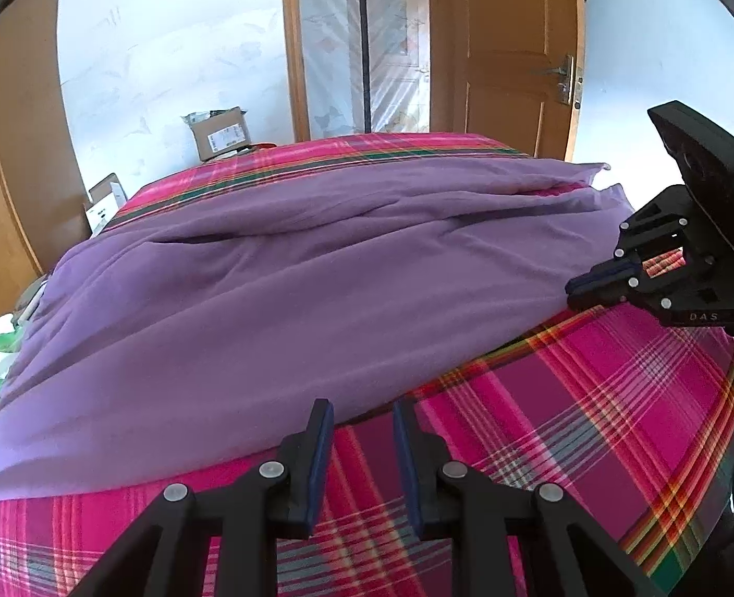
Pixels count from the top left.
**Question:** Depth reading at pixel (477, 385)? (in cm) Roughly is fine. Leave out the unit.
**Answer:** 15

**Question:** Estimate depth: pixel (393, 545). (in cm) Roughly is fine. Leave out the unit.
**Answer:** 9

**Question:** So how far is pixel (393, 545) from pixel (372, 558)? (in cm) Roughly is fine. Leave out the unit.
**Answer:** 1

**Question:** Taking depth into account, what's the distance between pixel (614, 223) and pixel (298, 192)? (in cm) Roughly is fine. Leave out the unit.
**Answer:** 35

**Question:** Need depth of pixel (614, 223) from the camera. (in cm) Roughly is fine. Leave out the unit.
**Answer:** 27

**Question:** Looking at this photo, what's the depth of pixel (372, 558)? (in cm) Roughly is fine. Leave out the unit.
**Answer:** 9

**Question:** How far is pixel (187, 141) away from pixel (527, 403)? (in cm) Roughly is fine. Leave out the unit.
**Answer:** 138

**Question:** distance from camera to pixel (187, 141)? (in cm) Roughly is fine. Leave out the unit.
**Answer:** 103

